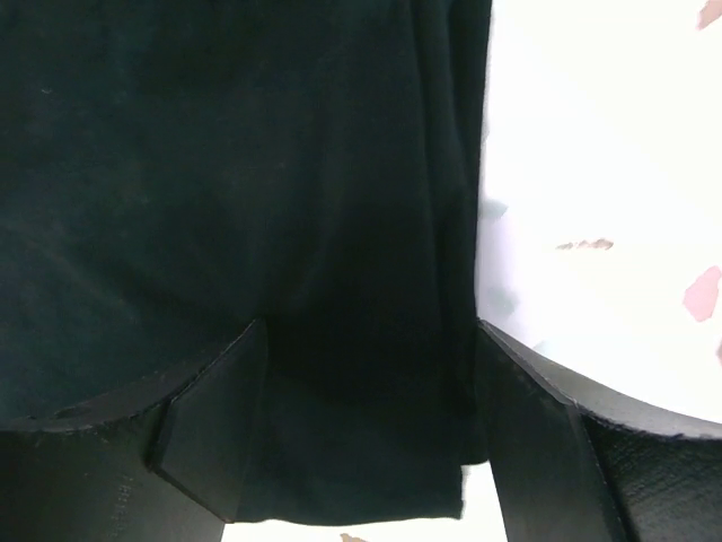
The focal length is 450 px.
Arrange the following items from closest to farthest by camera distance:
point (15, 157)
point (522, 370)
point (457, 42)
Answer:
point (522, 370)
point (457, 42)
point (15, 157)

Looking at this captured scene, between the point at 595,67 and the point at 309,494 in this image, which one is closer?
the point at 595,67

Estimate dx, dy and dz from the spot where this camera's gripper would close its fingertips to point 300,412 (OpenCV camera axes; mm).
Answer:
(-24, 30, 10)

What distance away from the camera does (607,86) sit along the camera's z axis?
0.118 meters

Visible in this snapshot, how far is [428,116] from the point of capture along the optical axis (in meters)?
0.125

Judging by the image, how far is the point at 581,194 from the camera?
0.424ft

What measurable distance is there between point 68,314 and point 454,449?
0.146 metres

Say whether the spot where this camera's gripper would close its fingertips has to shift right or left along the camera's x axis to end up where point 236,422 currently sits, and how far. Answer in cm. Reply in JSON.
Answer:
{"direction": "left", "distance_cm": 3.3}

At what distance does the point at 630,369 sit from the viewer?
0.148 m

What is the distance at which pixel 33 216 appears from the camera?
0.146 meters

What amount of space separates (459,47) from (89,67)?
0.109m

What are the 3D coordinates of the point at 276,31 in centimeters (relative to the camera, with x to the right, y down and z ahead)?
(-2.6, -6.9, 12.2)

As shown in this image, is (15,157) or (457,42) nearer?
(457,42)

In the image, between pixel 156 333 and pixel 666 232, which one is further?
pixel 156 333

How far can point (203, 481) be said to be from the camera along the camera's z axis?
0.306 ft

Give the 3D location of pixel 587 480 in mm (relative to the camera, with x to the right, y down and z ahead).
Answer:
(33, 31, 67)

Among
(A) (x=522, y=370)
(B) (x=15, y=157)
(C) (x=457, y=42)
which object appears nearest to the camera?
(A) (x=522, y=370)

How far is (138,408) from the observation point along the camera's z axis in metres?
0.075

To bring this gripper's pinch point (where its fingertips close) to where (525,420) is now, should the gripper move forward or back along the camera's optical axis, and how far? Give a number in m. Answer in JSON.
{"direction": "back", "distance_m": 0.055}

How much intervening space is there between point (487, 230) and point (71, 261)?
0.139 meters

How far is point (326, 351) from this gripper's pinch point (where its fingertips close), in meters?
0.015

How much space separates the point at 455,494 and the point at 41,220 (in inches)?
6.78

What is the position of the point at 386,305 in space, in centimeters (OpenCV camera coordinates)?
(0.5, 0.9, 14.0)

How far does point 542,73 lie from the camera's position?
0.119 m

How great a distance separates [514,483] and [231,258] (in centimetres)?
10.4

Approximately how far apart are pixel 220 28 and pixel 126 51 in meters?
0.030

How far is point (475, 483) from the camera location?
0.177 meters
